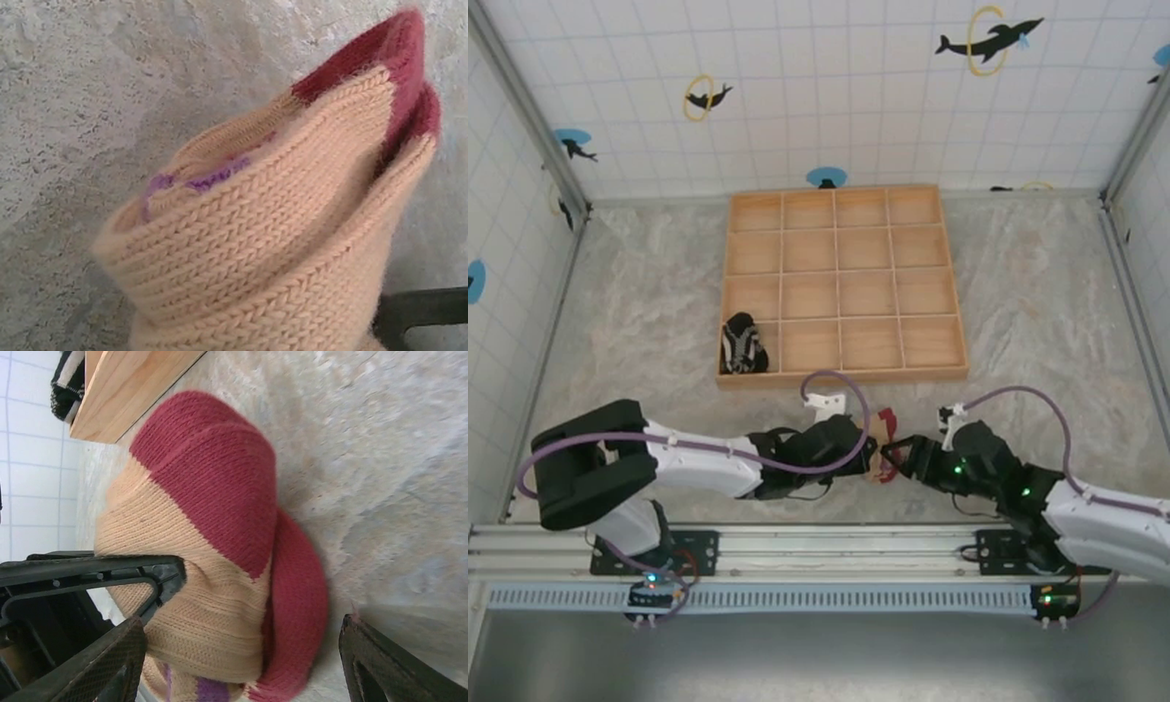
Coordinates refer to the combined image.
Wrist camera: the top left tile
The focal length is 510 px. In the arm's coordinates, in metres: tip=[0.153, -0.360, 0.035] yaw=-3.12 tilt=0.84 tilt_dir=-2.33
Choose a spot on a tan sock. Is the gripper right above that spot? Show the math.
Tan sock: pixel (274, 276)
Going straight down, the gripper lands at: (172, 311)
Error right in the image ~ -0.022 m (measured in the arm's xy plane; from this camera angle, the point appears right of the landing spot)
Error up in the image ~ 0.016 m
Image right, in the arm's axes = (cos(yaw), sin(yaw)) = (cos(-3.12), sin(-3.12)) = (-1.000, -0.022)
Image up, in the arm's axes = (-sin(yaw), cos(yaw)) = (0.022, -1.000)
Move = error right * image right + error up * image up = -0.022 * (-1.000, -0.022) + 0.016 * (0.022, -1.000) = (0.022, -0.016) m
New position = tip + move = (0.153, -0.360) + (0.022, -0.016) = (0.175, -0.376) m
Distance to move = sqrt(0.022**2 + (-0.016)**2) = 0.027 m
Lined up (within 0.02 m)? 0.027 >= 0.02, so no
